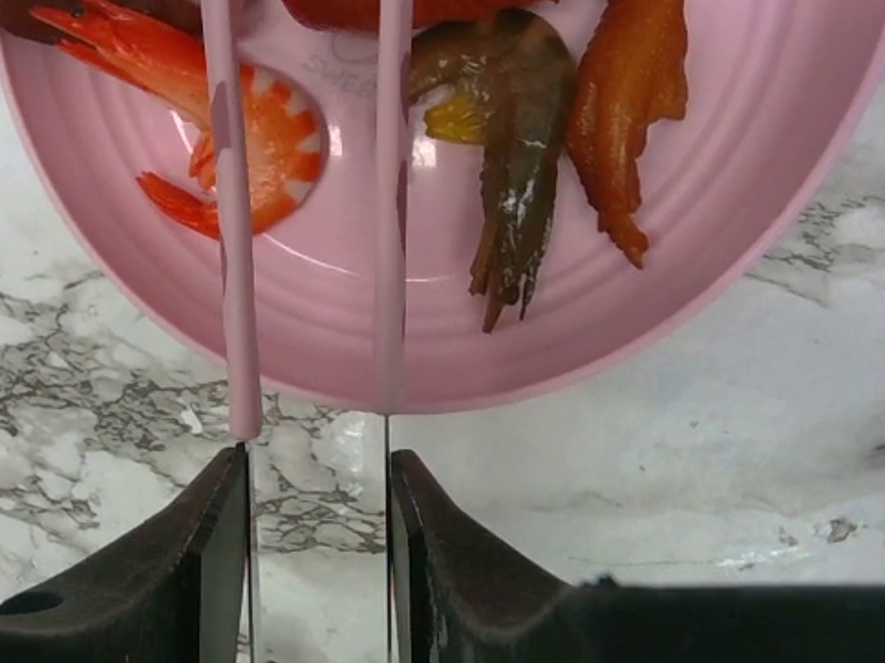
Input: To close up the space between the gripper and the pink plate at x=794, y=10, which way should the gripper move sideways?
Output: right
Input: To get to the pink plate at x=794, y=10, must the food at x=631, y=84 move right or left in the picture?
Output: right
